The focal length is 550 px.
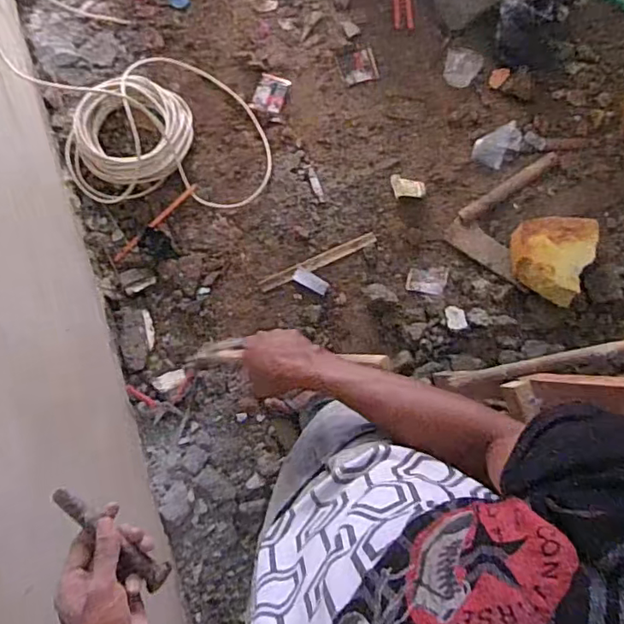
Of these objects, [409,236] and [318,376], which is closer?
[318,376]

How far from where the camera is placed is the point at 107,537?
51.0cm

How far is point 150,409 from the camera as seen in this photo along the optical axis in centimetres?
141.6

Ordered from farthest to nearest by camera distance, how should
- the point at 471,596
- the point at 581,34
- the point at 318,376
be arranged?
the point at 581,34 → the point at 318,376 → the point at 471,596

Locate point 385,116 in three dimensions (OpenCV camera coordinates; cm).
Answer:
(21.5, -56.7, 160.8)

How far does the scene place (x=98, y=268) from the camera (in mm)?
1460

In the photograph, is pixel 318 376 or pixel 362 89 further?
pixel 362 89

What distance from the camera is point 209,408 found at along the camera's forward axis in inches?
57.32

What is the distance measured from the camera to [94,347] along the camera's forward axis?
124.5cm

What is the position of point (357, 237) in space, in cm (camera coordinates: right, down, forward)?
(12.7, -20.8, 154.3)

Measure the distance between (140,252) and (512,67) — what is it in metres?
1.192

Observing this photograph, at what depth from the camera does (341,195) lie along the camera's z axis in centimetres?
155.6

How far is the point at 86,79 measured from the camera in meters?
1.522

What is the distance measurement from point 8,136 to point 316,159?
0.767 m

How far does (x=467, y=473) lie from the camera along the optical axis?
0.464 metres

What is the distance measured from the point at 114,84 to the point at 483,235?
3.463 ft

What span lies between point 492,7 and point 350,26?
40.3 cm

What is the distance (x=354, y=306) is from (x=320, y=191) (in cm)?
33.7

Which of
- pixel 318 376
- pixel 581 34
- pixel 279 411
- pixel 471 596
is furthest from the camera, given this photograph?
pixel 581 34

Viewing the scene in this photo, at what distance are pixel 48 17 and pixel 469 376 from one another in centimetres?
146.0

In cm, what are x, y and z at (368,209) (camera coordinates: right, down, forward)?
(16.0, -28.8, 156.0)

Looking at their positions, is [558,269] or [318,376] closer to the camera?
[318,376]

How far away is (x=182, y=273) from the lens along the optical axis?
4.925 feet
